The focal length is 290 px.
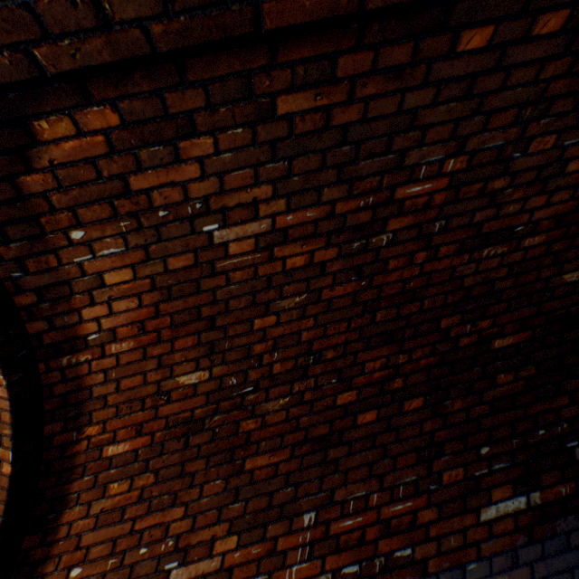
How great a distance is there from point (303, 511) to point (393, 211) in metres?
2.01

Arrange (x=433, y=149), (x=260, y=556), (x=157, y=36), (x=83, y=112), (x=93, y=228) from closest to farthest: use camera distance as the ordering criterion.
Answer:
(x=157, y=36)
(x=83, y=112)
(x=93, y=228)
(x=433, y=149)
(x=260, y=556)

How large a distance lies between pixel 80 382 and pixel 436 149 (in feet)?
8.29

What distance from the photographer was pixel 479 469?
1971 mm

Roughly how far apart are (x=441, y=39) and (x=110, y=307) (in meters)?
2.08

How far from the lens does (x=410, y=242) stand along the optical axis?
183cm

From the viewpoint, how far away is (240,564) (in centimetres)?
184

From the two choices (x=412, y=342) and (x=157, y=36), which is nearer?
(x=157, y=36)

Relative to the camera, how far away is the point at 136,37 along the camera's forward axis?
90cm

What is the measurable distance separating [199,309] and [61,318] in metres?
0.77

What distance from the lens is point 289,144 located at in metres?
1.37

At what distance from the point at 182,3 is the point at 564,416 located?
310 centimetres

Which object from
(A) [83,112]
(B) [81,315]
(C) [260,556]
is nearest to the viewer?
(A) [83,112]

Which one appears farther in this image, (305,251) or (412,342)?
(412,342)

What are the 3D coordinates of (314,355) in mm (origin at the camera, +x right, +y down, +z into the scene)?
(172, 459, 2000)

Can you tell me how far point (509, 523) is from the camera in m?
1.86

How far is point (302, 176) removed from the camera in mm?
1485

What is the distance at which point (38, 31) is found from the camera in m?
0.83

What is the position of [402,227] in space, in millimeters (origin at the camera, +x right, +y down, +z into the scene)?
(690, -379, 1772)

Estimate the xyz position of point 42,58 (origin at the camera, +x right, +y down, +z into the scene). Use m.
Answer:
(-0.75, -0.71, 0.88)

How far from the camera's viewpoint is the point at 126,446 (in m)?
1.96

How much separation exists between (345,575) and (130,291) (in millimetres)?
2177

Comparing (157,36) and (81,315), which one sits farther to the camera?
(81,315)
